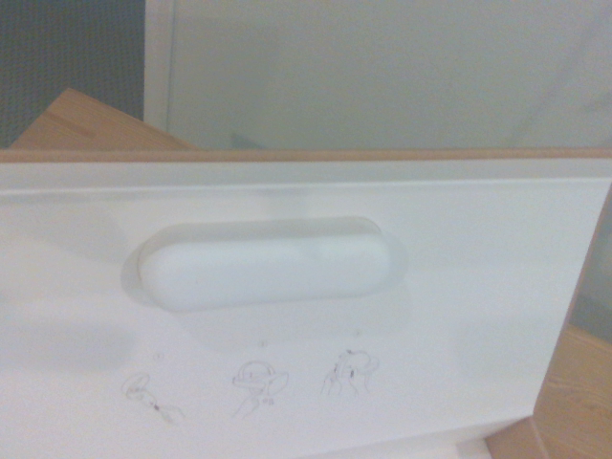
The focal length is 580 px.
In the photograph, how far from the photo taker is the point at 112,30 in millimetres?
1793

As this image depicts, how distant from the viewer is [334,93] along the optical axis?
866 mm

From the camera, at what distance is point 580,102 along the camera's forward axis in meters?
0.72

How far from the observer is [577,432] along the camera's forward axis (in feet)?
1.78

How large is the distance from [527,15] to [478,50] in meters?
0.07

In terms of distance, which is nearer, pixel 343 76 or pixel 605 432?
pixel 605 432

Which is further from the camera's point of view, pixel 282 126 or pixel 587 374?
pixel 282 126

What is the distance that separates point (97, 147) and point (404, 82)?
16.76 inches

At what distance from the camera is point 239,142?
3.391 ft

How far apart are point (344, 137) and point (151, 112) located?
0.39 metres

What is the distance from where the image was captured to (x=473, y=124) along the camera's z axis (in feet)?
2.64

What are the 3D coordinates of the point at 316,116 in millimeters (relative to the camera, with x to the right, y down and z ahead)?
(22, -190, 912)

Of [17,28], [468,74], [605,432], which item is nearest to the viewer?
[605,432]

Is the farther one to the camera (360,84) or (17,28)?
(17,28)

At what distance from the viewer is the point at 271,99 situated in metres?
0.93

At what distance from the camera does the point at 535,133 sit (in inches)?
30.56

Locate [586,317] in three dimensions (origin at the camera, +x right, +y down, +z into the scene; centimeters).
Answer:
(44.2, 12.8, 91.1)

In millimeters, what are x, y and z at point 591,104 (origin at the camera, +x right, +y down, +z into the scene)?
(355, -163, 719)

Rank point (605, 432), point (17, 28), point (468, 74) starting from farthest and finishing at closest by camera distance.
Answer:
1. point (17, 28)
2. point (468, 74)
3. point (605, 432)

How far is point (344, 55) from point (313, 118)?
0.13 metres

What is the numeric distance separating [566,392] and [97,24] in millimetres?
1716

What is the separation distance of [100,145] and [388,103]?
1.381ft

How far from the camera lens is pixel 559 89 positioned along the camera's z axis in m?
0.72
